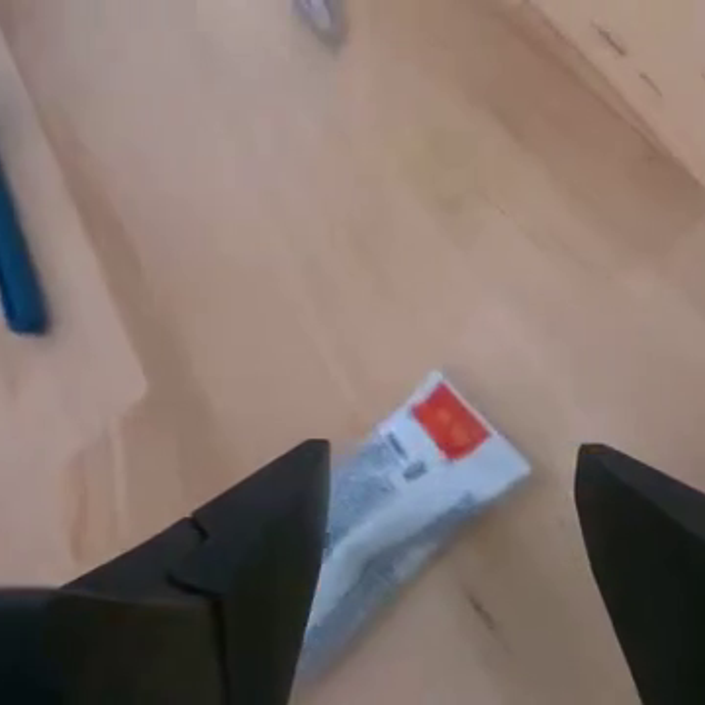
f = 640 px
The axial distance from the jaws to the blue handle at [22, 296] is 9.9 cm.
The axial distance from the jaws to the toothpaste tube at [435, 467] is 1.8 cm.
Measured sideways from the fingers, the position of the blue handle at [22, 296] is 13.3 cm to the left.
